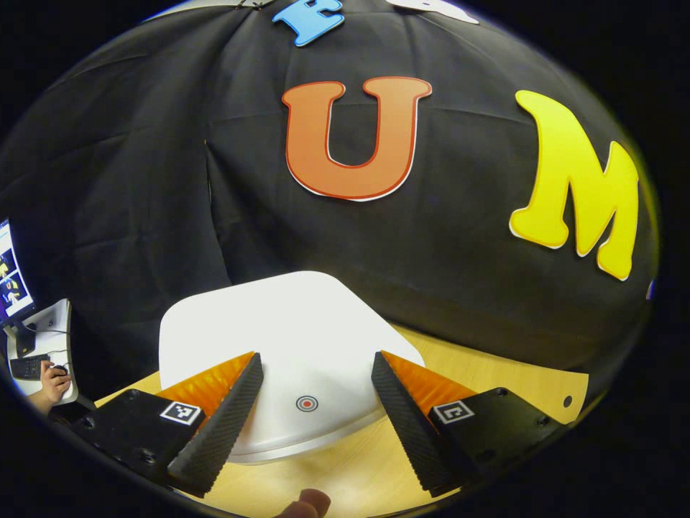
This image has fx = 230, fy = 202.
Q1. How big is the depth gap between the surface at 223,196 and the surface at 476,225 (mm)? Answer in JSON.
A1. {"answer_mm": 234}

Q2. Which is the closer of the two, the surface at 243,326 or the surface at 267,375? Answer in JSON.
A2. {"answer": "surface at 267,375"}

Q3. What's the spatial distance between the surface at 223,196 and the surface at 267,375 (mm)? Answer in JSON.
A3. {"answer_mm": 574}

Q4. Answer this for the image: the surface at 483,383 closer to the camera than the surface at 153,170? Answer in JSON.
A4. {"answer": true}

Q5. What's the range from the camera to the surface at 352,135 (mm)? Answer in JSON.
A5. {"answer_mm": 353}

